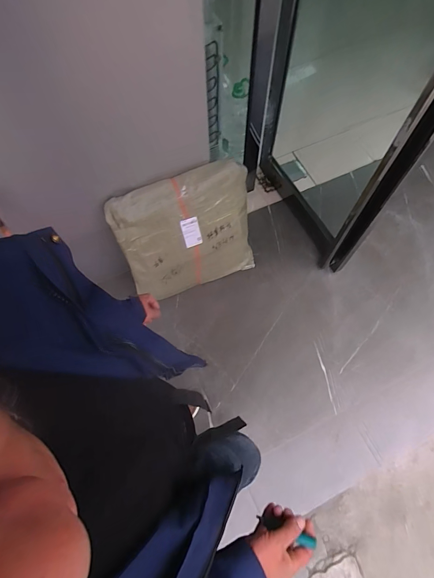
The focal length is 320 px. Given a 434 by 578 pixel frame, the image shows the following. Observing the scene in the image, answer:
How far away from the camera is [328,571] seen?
1428mm

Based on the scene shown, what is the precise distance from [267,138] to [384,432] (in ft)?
5.597

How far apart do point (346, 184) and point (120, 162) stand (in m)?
1.283

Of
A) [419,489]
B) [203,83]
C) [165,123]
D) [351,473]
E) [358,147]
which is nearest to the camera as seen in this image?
[203,83]

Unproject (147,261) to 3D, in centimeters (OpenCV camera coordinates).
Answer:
(-30.3, -12.3, 140.6)

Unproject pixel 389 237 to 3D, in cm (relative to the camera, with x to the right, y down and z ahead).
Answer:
(93.9, -27.9, 174.5)

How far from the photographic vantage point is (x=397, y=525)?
150.3cm

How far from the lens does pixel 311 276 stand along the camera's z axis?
1.698 meters

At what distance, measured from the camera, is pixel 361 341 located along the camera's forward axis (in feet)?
5.194

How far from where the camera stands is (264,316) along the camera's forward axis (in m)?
1.644

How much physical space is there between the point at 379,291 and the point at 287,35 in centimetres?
130.2

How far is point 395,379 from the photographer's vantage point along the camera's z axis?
58.64 inches

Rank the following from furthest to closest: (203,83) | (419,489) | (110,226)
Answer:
1. (419,489)
2. (110,226)
3. (203,83)

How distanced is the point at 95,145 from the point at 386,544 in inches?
83.42

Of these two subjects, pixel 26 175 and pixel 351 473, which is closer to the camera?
pixel 26 175

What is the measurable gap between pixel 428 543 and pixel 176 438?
1.730 m

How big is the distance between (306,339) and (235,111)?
1310 millimetres

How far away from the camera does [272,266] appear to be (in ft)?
5.744

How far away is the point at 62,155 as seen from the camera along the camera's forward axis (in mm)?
1167

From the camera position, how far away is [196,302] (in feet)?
5.807

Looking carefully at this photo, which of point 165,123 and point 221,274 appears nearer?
point 165,123

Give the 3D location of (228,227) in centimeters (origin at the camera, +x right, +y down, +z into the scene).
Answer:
(5.1, -27.5, 144.5)

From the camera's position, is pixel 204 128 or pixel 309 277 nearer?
pixel 204 128
